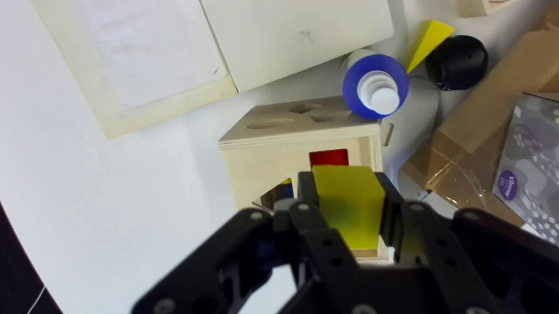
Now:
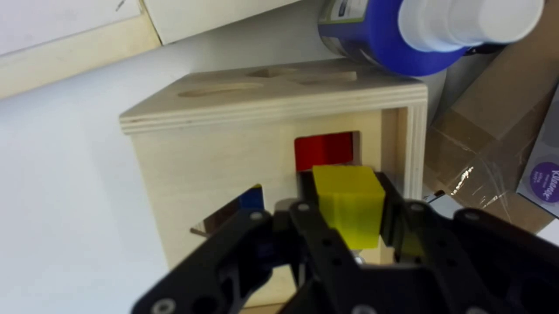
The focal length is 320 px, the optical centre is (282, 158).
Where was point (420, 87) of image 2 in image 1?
[374, 125]
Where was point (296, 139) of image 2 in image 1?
[310, 153]
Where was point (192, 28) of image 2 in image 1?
[256, 83]
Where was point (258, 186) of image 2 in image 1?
[290, 179]
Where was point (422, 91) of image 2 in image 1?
[375, 127]
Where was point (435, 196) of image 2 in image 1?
[426, 193]
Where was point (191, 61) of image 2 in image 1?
[257, 99]
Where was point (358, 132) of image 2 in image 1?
[346, 150]
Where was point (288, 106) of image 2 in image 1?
[303, 136]
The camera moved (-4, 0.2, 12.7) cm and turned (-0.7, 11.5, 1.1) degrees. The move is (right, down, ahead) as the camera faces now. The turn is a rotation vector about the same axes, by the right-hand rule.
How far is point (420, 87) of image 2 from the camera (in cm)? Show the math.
In image 1: (374, 125)
Lens distortion: small
With the camera's turn undone = (374, 125) rotated by (0.7, -11.5, -1.1) degrees = (307, 121)
Parallax in x = 307 − 420 = -113 px
Pixels from centre = 307 − 282 = 25 px
Depth = (focal length × move right − pixels from centre × move ahead) / parallax = (320 × (-4) − 25 × 12.7) / (-113) = (-1280 − 317.5) / (-113) = -1597.5 / (-113) = 14.1 cm
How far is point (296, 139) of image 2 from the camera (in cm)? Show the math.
In image 1: (310, 153)
Lens distortion: small
With the camera's turn undone = (310, 153) rotated by (0.7, -11.5, -1.1) degrees = (245, 149)
Parallax in x = 245 − 296 = -51 px
Pixels from centre = 245 − 282 = -37 px
Depth = (focal length × move right − pixels from centre × move ahead) / parallax = (320 × (-4) − (-37) × 12.7) / (-51) = (-1280 − (-469.9)) / (-51) = -810.1 / (-51) = 15.9 cm
